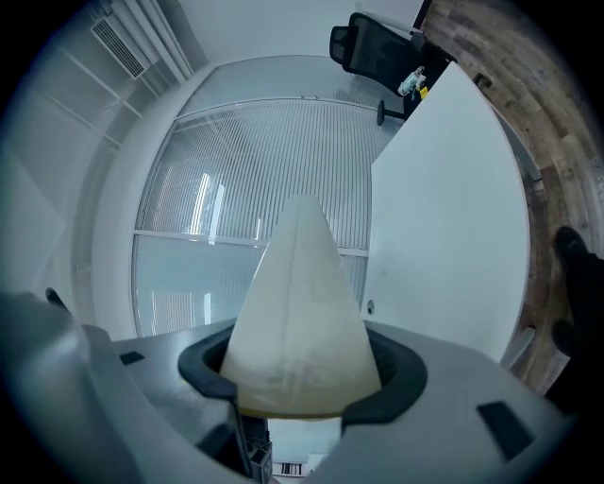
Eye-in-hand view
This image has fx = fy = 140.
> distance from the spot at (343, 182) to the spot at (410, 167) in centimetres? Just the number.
37.8
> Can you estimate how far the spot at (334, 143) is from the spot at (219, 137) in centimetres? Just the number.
76.2
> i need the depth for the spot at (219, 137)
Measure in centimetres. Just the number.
75.0
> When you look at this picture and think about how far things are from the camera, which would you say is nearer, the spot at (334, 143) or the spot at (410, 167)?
spot at (410, 167)
